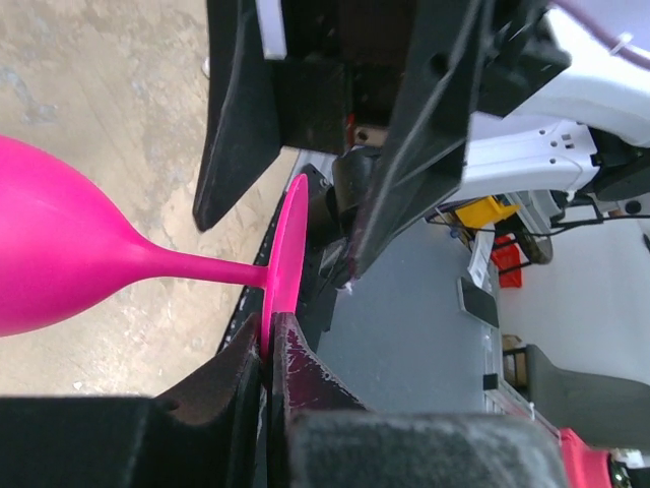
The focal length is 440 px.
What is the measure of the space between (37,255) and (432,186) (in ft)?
0.517

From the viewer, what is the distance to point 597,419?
2080 millimetres

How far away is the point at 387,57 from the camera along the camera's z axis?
193mm

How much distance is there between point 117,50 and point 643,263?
9.557 feet

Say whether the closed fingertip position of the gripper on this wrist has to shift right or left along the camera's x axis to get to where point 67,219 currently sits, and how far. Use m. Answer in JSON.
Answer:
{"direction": "left", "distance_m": 0.071}

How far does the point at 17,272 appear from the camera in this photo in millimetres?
134

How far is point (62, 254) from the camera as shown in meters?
0.141

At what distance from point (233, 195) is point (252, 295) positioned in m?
0.271

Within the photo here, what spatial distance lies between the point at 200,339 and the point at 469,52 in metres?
0.332

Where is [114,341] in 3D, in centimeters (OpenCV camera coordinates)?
(-17.1, 7.8, 34.1)

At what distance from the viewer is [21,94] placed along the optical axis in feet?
1.144

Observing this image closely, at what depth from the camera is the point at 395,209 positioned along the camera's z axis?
0.175 metres

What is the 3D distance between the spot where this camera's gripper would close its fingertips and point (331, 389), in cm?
6.5

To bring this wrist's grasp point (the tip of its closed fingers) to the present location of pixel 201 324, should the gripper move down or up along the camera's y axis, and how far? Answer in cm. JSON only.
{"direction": "down", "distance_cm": 5.0}

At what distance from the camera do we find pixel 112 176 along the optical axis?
0.388m

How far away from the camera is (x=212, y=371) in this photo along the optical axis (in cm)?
9.3

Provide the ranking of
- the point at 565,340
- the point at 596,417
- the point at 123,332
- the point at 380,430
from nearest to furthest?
the point at 380,430, the point at 123,332, the point at 596,417, the point at 565,340

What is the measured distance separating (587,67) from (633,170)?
0.155m

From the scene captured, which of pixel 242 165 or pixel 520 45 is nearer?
pixel 242 165

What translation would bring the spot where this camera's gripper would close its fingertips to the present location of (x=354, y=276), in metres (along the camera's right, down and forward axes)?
(0.028, -0.014, 0.018)

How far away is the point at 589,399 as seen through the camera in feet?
7.139

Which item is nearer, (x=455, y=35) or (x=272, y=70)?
(x=455, y=35)

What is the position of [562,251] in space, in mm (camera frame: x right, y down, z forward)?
(1503, 49, 2864)

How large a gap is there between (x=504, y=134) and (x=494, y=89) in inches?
7.87

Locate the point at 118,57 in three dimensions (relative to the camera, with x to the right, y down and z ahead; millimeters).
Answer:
(-214, -193, 437)

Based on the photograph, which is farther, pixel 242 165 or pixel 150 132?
pixel 150 132

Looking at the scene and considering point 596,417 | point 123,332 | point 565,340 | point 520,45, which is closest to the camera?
point 520,45
